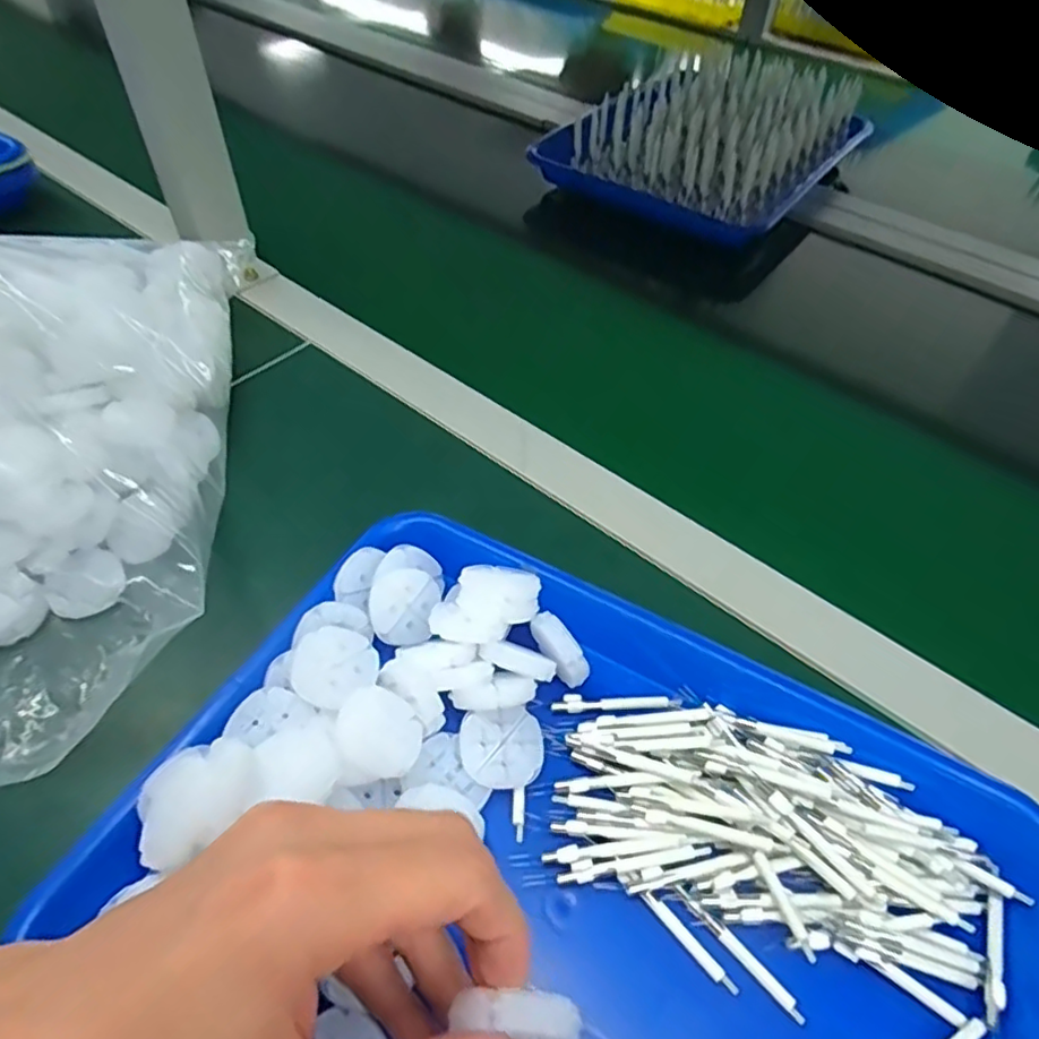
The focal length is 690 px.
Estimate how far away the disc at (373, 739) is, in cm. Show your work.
Edge pixels: (375, 685), (375, 781)
True span ~ 3.8 cm
Span in the image = 781 - 685 = 96 px
Distance from the camera = focal length * true span / span in the image = 690 * 3.8 / 96 = 27.3 cm
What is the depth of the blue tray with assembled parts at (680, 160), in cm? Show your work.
Edge pixels: (528, 158), (872, 127)
True span ~ 34.6 cm
Span in the image = sqrt((872 - 528)**2 + (158 - 127)**2) = 345 px
Distance from the camera = focal length * true span / span in the image = 690 * 34.6 / 345 = 69.2 cm
